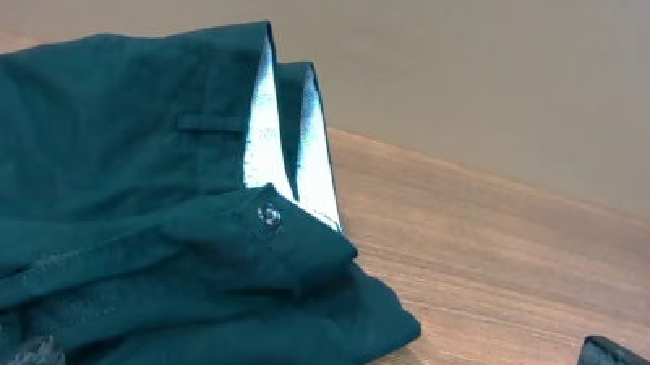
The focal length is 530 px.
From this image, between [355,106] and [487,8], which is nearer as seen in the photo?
[487,8]

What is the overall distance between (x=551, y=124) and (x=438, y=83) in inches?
5.88

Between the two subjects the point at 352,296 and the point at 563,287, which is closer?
the point at 352,296

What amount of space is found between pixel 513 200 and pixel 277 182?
0.349m

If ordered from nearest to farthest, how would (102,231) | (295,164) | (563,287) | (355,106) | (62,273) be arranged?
(62,273) < (102,231) < (295,164) < (563,287) < (355,106)

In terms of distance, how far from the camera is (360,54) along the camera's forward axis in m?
0.587

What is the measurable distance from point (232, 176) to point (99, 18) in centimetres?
33.4

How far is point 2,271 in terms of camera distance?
0.723ft

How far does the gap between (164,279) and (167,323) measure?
2.0 centimetres

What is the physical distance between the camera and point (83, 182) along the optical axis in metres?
0.298

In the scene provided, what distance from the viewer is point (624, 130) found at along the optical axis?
0.627 meters

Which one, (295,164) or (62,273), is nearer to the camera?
(62,273)

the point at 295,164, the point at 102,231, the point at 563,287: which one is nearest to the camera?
the point at 102,231

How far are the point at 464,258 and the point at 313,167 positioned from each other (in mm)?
173

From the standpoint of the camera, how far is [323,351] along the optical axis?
0.293 metres

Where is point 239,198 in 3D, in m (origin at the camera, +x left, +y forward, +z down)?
(0.050, 0.304, 0.009)

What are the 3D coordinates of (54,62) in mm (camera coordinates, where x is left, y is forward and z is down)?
(176, 338, -78)

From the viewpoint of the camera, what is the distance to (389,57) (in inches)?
23.11

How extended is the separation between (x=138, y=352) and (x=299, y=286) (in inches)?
3.57

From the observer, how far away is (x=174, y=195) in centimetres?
32.0

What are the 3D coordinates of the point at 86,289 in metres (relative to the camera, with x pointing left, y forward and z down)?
(0.103, 0.227, 0.046)

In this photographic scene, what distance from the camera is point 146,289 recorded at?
0.239m

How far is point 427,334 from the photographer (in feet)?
1.224
